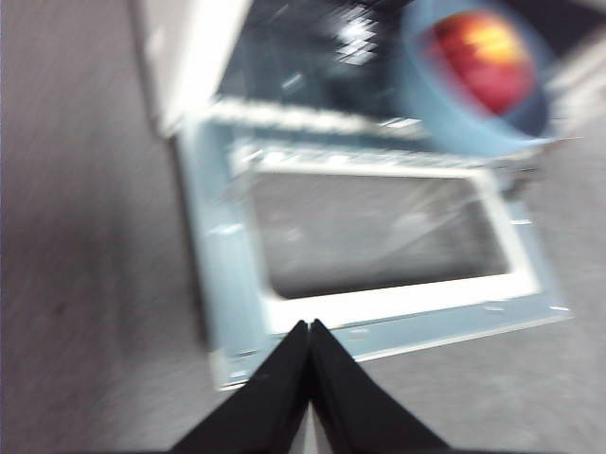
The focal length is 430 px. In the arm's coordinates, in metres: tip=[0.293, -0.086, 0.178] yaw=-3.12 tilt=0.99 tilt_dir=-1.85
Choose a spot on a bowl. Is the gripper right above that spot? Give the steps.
Bowl: pixel (421, 105)
Going straight down, the gripper lands at: (200, 416)
Offset right in the picture ≈ 0.120 m
Offset up in the picture ≈ 0.212 m
Picture right, in the arm's axes = (cos(yaw), sin(yaw)) = (cos(-3.12), sin(-3.12)) = (-1.000, -0.022)
Picture up, in the arm's axes = (-sin(yaw), cos(yaw)) = (0.022, -1.000)
Move = offset right * picture right + offset up * picture up = 0.120 * (-1.000, -0.022) + 0.212 * (0.022, -1.000) = (-0.115, -0.215) m
New position = tip + move = (0.293, -0.086) + (-0.115, -0.215) = (0.178, -0.301) m
Distance to move = sqrt((-0.115)^2 + (-0.215)^2) = 0.244 m
Lined up (within 0.02 m)? 0.244 >= 0.02, so no
